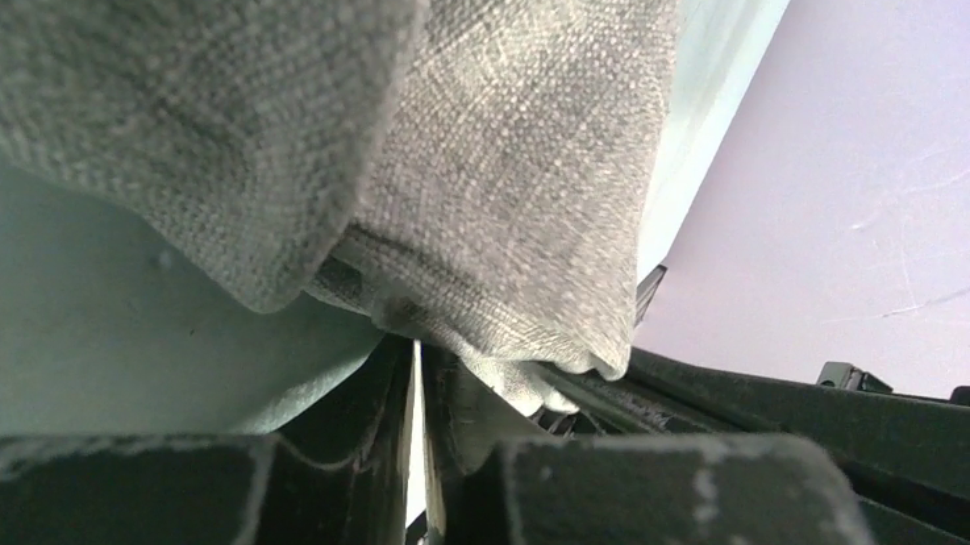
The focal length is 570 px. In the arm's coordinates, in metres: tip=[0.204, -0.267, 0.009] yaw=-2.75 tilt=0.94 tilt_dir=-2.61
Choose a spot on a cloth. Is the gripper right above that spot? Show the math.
Cloth: pixel (369, 116)
Where the gripper would land: (400, 328)
Gap right in the image ~ -0.028 m
Gap up in the image ~ 0.082 m
Image right, in the arm's axes = (cos(yaw), sin(yaw)) = (cos(-2.75), sin(-2.75)) = (-0.924, -0.382)
Image up, in the arm's axes = (-sin(yaw), cos(yaw)) = (0.382, -0.924)
Move = gap right * image right + gap up * image up = -0.028 * (-0.924, -0.382) + 0.082 * (0.382, -0.924) = (0.057, -0.065) m
New position = tip + move = (0.204, -0.267) + (0.057, -0.065) = (0.261, -0.332) m
Length of the move = sqrt(0.057**2 + (-0.065)**2) = 0.086 m
Lined up (within 0.02 m)? 0.086 >= 0.02, so no
